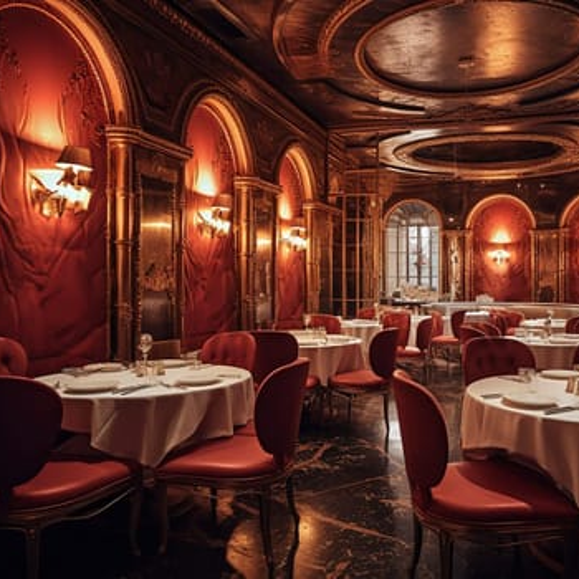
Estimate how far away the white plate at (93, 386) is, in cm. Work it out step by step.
Endpoints: (63, 386), (117, 386)
Physical size ~ 26.4 cm
Size in pixels = 117 - 63 = 54 px
Focal length ~ 570 px
Depth = focal length * physical size / size in pixels = 570 * 26.4 / 54 = 278.7 cm
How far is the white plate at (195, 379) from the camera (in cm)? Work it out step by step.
Endpoints: (173, 382), (221, 378)
Physical size ~ 24.8 cm
Size in pixels = sqrt((221 - 173)**2 + (382 - 378)**2) = 48 px
Depth = focal length * physical size / size in pixels = 570 * 24.8 / 48 = 294.5 cm
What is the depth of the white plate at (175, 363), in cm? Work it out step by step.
Endpoints: (157, 364), (192, 362)
Physical size ~ 21.6 cm
Size in pixels = sqrt((192 - 157)**2 + (364 - 362)**2) = 35 px
Depth = focal length * physical size / size in pixels = 570 * 21.6 / 35 = 351.8 cm
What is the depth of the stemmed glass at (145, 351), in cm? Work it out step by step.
Endpoints: (151, 335), (143, 371)
Physical size ~ 20.8 cm
Size in pixels = sqrt((151 - 143)**2 + (371 - 335)**2) = 37 px
Depth = focal length * physical size / size in pixels = 570 * 20.8 / 37 = 320.4 cm
